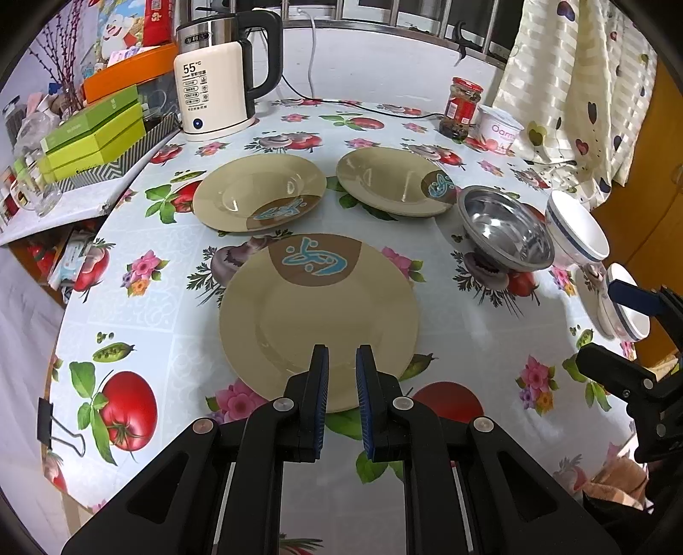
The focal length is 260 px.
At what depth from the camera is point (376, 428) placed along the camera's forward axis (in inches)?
2.84

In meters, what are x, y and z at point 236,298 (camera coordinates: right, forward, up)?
(-0.079, 0.192, -0.009)

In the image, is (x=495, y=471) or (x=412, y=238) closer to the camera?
(x=495, y=471)

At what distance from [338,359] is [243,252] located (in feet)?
0.43

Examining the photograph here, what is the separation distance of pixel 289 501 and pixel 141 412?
0.415ft

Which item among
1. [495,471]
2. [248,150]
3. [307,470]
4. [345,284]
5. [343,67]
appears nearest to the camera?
[495,471]

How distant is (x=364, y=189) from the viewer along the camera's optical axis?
0.28m

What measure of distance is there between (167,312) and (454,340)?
242 millimetres

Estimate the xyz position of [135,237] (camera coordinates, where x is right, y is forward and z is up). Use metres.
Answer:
(-0.237, 0.233, 0.057)

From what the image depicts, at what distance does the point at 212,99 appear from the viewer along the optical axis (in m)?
0.32

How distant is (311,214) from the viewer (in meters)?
0.27

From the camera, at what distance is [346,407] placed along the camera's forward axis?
0.499 ft

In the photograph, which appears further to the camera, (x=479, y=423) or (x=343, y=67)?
(x=343, y=67)

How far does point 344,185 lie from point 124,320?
0.26 m

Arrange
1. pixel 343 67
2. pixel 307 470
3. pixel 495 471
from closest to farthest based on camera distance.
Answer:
pixel 495 471 < pixel 307 470 < pixel 343 67

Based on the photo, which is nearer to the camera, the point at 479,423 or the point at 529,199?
the point at 479,423

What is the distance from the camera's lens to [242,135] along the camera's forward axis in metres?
0.38

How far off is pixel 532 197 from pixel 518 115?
370 millimetres

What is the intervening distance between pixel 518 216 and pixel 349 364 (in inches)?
10.66

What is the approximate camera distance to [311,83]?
0.56 metres

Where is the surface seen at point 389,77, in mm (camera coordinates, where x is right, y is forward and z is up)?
(138, 543, 572)

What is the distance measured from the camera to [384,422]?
74mm

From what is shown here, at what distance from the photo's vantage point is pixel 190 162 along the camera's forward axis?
0.32m
